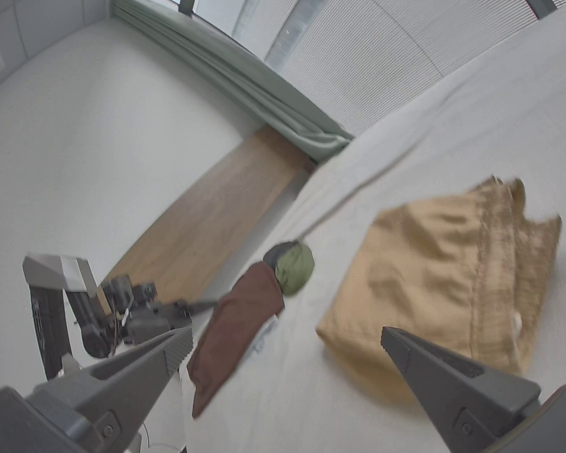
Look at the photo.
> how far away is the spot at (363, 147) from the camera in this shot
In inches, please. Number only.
32.7
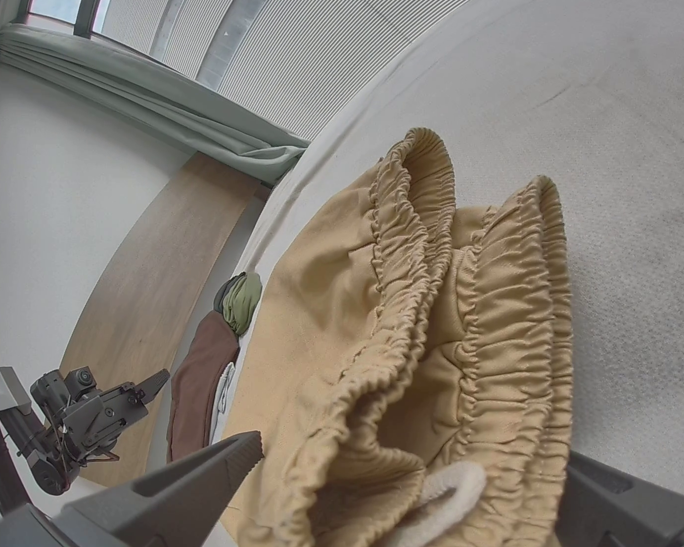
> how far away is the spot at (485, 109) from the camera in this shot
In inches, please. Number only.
6.1
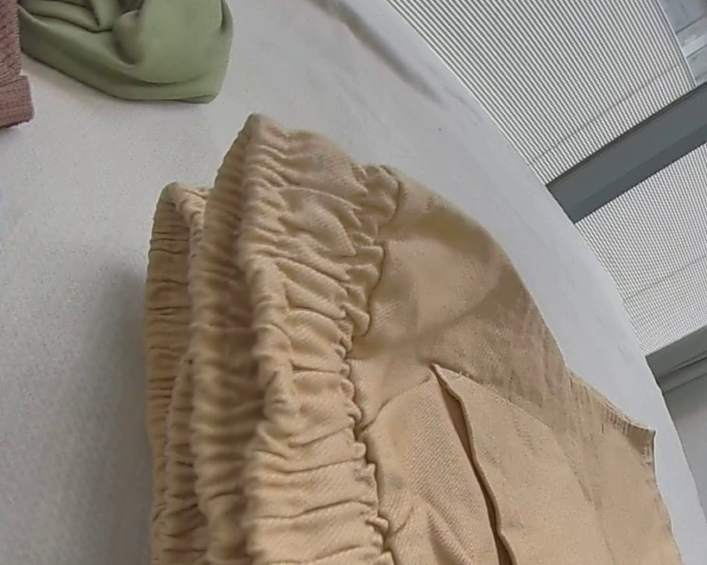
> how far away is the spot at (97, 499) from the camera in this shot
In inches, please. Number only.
2.9
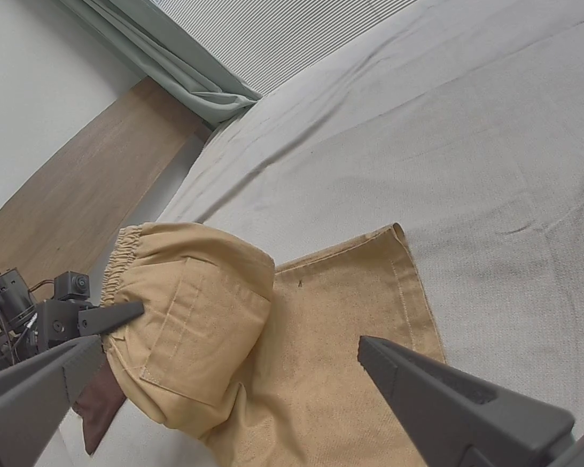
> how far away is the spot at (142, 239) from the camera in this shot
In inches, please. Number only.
9.8
